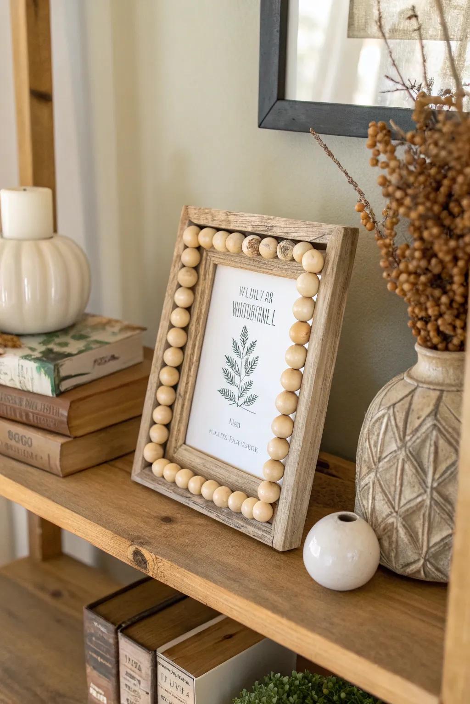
The textured ceramic vase near (x=413, y=465) — how long is it? Measure in cm. Tell me briefly.
=> I make the textured ceramic vase near (x=413, y=465) about 17.4 cm.
Based on this photo, what's the distance between the rustic wooden picture frame near (x=312, y=370) and the small white bud vase near (x=341, y=551)? Measure in cm. Tell me briefly.
=> Best guess: 14.9 cm.
How long is the rustic wooden picture frame near (x=312, y=370) physically? Measure in cm. Tell me briefly.
=> I make the rustic wooden picture frame near (x=312, y=370) about 25.4 cm.
How far from the camera would you say the small white bud vase near (x=341, y=551) is? Measure in cm. Tell me briefly.
=> It's about 83.4 cm away.
